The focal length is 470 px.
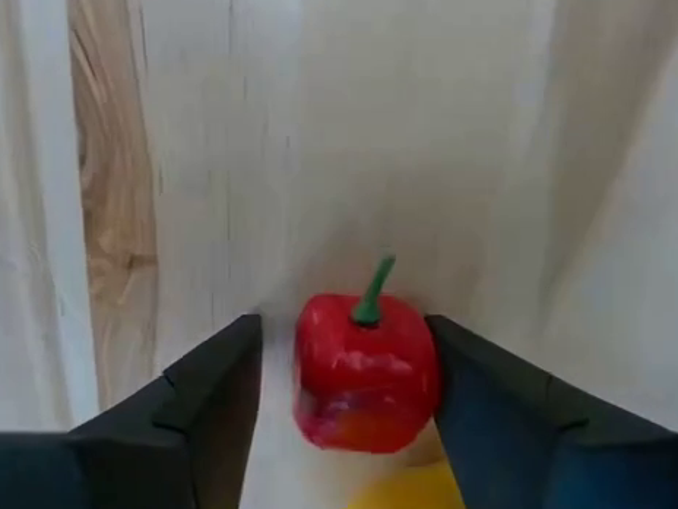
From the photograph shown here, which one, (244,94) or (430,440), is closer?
(244,94)

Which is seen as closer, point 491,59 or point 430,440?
point 491,59

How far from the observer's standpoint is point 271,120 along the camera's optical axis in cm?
9.1

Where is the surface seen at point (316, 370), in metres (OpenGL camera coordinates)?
(-0.004, -0.021, -0.087)

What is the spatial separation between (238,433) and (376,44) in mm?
75

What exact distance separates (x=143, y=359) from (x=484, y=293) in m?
0.078

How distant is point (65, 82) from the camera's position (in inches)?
3.31

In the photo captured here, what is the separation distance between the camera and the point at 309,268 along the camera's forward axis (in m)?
0.102

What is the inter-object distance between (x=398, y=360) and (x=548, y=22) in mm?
69

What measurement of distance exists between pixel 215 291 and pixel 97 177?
0.109ft

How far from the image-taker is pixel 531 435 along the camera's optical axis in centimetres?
6.6

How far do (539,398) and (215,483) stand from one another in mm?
48

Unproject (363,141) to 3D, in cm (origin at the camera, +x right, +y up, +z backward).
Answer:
(0.5, 2.2, -9.5)

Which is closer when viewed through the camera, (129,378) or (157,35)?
(157,35)

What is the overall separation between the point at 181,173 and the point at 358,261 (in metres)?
0.041

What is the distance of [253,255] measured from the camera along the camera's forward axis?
0.326 ft

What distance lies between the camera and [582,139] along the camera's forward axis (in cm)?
10.0

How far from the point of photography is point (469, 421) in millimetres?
84

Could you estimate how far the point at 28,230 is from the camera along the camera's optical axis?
9.2cm

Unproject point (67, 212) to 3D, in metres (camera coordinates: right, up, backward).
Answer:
(-0.055, 0.008, -0.092)

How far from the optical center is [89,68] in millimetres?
84
